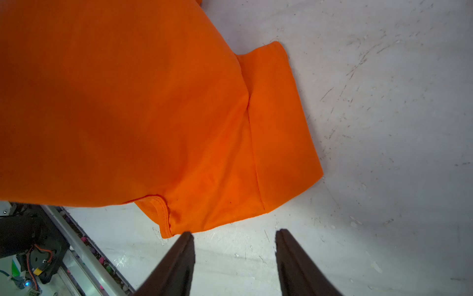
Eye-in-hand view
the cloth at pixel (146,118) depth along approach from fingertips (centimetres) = 6.8
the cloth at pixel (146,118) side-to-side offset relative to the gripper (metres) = left: 0.073
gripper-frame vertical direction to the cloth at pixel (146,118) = up
